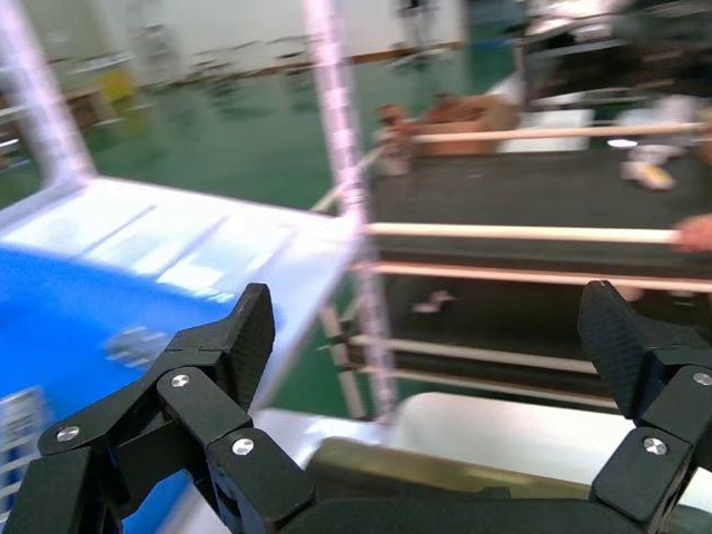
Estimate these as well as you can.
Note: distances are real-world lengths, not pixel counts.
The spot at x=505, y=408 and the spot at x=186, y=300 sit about 518 mm from each other.
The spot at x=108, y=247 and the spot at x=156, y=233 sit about 61 mm from each other.
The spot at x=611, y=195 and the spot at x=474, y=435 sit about 834 mm from each other.
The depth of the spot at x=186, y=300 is 458 mm.
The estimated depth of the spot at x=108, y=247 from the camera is 656 mm.
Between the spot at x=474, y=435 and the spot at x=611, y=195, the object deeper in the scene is the spot at x=611, y=195.
